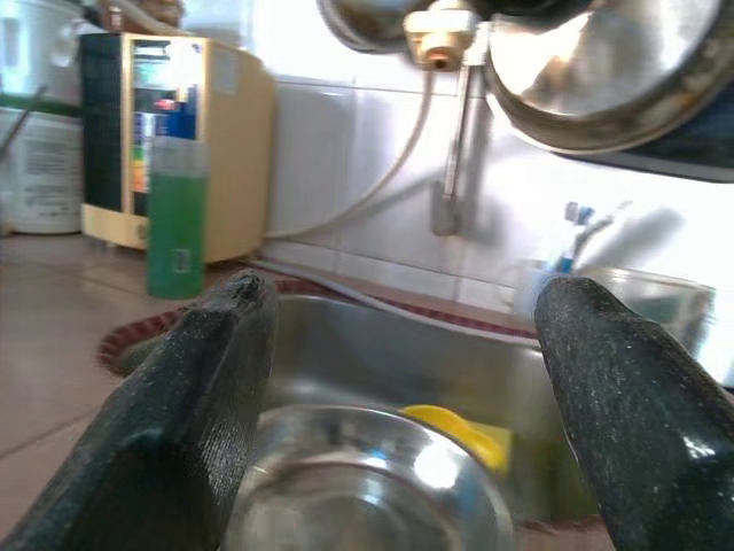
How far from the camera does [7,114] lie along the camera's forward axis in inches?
25.86

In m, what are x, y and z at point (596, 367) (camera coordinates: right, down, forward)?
(0.038, 0.016, 0.076)

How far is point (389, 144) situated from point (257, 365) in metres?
0.614

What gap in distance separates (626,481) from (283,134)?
0.717 m

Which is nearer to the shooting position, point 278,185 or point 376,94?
point 376,94

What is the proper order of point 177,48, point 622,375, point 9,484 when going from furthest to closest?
point 177,48
point 9,484
point 622,375

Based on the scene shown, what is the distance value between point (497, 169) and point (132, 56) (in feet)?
1.598

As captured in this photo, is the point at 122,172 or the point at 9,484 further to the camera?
the point at 122,172

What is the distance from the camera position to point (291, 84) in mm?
707

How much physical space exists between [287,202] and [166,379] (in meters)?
0.692

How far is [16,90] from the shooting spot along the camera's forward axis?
0.660 m

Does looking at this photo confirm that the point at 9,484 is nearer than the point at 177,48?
Yes

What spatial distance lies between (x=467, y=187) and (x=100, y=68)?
0.513 metres

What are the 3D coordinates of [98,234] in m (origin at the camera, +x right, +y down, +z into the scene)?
(-0.380, -0.047, 0.649)

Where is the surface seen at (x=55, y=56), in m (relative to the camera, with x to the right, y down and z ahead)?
(-0.441, -0.299, 0.652)

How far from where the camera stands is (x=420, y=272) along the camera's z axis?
0.678m

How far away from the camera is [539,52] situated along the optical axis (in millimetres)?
516

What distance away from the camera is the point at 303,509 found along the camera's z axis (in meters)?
0.228

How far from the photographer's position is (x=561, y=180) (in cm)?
59.0

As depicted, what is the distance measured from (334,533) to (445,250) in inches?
18.98

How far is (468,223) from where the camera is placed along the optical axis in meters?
0.642

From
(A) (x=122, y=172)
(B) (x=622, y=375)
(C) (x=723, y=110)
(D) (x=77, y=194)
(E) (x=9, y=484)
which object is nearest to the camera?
(B) (x=622, y=375)

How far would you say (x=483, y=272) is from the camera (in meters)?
0.645
